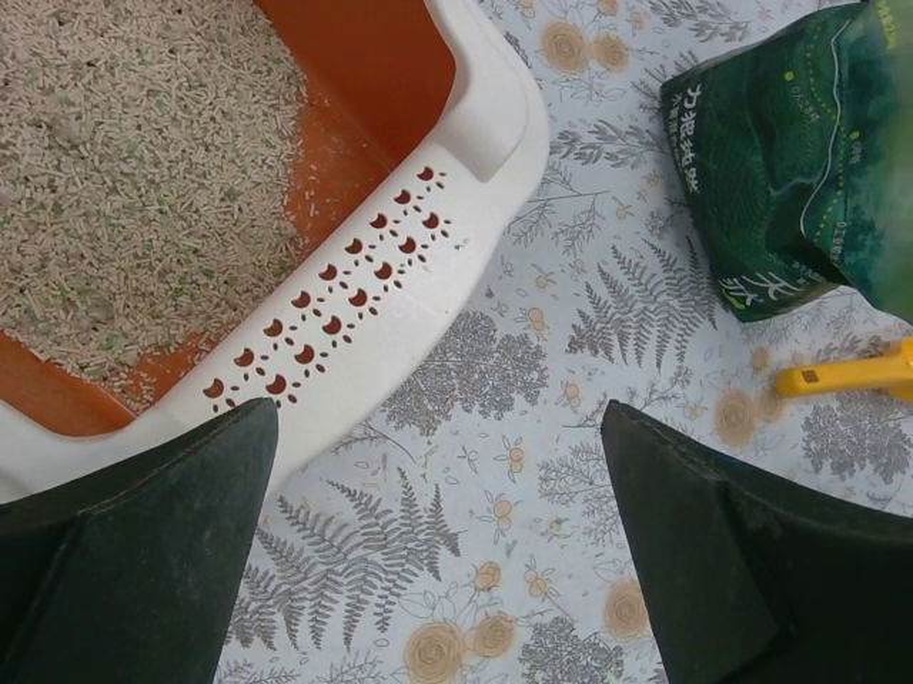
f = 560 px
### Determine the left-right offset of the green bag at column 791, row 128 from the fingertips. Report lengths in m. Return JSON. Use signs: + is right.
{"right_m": 0.214}

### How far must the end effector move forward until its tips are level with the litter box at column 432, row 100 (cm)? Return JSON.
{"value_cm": 18.8}

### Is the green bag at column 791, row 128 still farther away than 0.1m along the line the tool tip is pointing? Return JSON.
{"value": true}

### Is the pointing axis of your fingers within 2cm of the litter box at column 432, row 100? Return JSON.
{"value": true}

